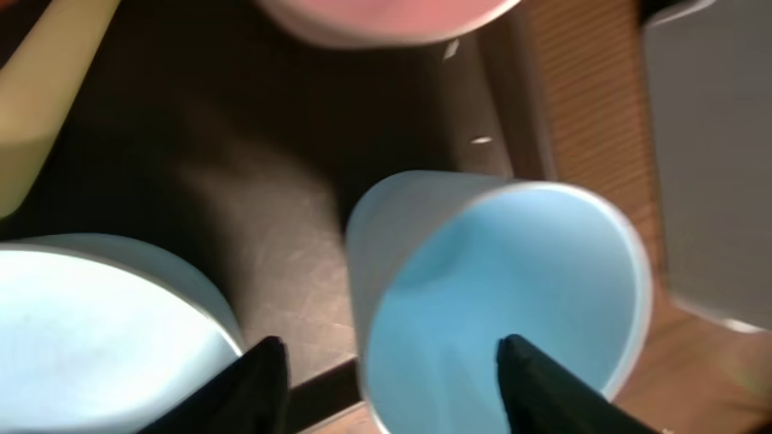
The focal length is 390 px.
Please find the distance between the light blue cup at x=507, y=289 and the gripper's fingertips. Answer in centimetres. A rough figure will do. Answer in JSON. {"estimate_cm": 6}
